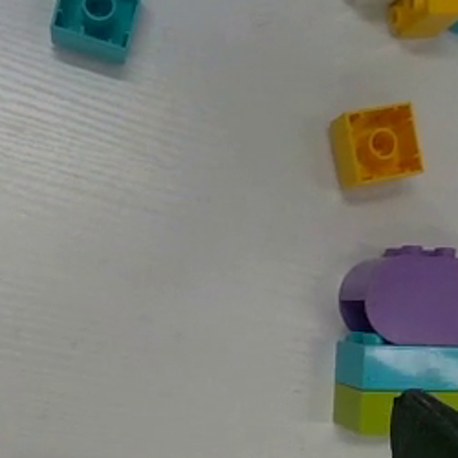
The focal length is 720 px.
Ignore everything else; how wide is the orange brick seen at (x=378, y=147)? Answer in centimetres. No need to be exact. Spell it out.
Answer: Four centimetres
How much is the distance from the teal brick seen at (x=99, y=6) to the orange brick seen at (x=378, y=147)? Answer in centimetres. No need to be exact. Spell it out.
Answer: Thirteen centimetres
